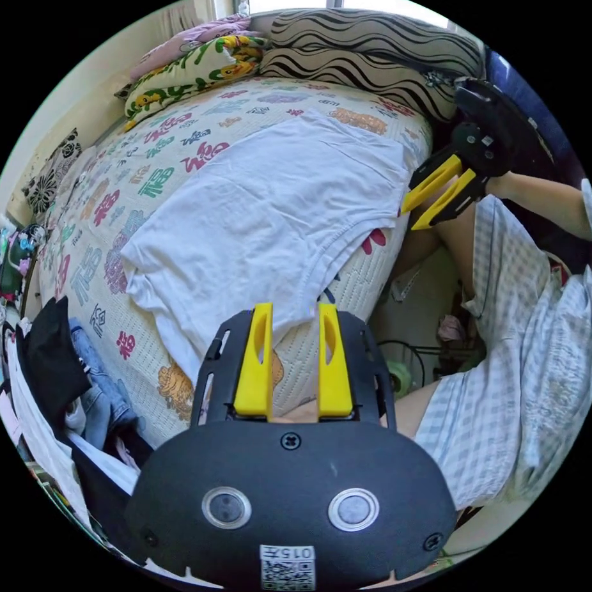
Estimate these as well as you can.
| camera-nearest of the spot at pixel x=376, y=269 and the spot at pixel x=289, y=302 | The spot at pixel x=289, y=302 |
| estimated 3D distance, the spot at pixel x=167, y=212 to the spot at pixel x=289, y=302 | 0.269m |
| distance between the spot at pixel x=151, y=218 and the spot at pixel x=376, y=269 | 0.399m |
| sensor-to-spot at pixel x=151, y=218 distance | 0.246m |
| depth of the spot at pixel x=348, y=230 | 0.246m |
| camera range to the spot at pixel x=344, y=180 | 0.265m |
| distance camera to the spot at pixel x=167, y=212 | 0.249m |
